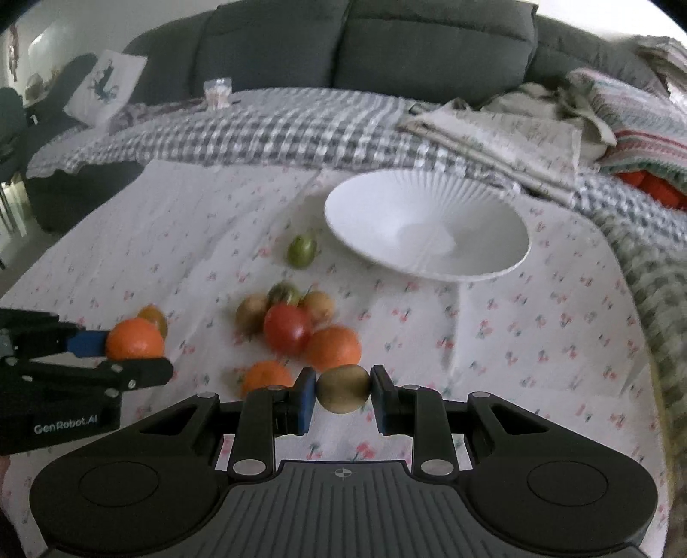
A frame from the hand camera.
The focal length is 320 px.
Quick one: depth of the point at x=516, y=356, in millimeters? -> 229 millimeters.
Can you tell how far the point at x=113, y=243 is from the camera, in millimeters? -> 354 millimeters.
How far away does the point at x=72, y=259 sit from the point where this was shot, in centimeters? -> 33.4 centimeters.
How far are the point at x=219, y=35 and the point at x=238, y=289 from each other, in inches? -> 47.2 inches.
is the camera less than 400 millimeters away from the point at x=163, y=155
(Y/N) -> N.
